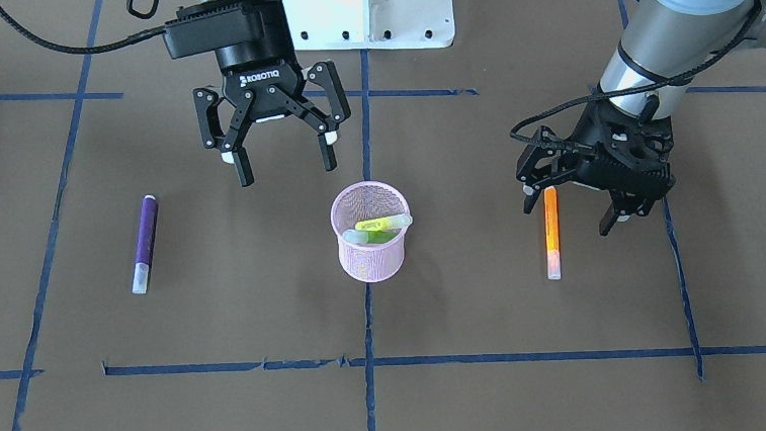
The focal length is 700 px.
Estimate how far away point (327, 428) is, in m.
0.801
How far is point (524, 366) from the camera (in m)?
0.840
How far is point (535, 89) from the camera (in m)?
1.012
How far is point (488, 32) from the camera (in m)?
1.054
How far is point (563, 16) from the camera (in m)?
1.070
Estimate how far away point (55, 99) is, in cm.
97.1
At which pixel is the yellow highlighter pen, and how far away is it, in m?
(378, 224), 0.836 m
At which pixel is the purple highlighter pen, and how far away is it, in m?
(147, 231), 0.881 m
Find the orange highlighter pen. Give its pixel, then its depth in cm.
(550, 194), 93.0 cm
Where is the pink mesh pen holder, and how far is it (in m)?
(357, 202), 0.860 m
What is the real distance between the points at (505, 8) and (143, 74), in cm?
54.4
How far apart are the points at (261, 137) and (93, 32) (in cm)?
30.7
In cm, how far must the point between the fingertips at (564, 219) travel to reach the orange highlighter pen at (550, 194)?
13.9
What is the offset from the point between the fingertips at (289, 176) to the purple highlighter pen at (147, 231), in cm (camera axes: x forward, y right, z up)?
16.1, -20.9, -4.5
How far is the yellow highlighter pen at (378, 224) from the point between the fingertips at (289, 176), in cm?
15.0
